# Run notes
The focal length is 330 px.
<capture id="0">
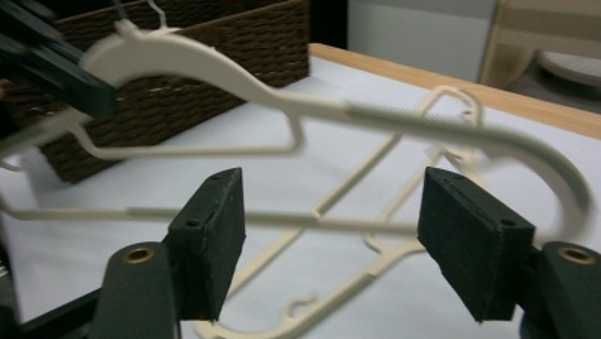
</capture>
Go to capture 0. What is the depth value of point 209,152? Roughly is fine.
38 cm
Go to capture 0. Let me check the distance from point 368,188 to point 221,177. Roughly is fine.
24 cm
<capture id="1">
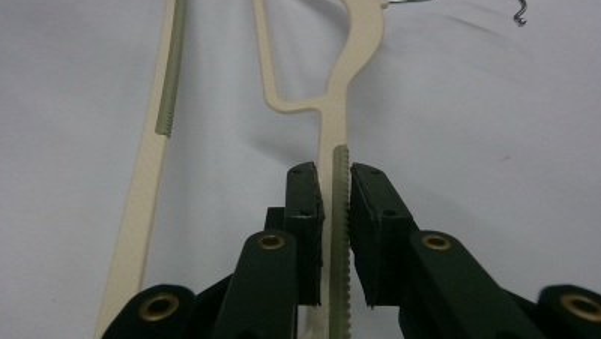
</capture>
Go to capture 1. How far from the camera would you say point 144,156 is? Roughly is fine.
11 cm
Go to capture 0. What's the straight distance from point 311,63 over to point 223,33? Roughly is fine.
20 cm
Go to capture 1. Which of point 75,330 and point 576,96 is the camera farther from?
point 576,96
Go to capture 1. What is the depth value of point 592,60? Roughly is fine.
20 cm
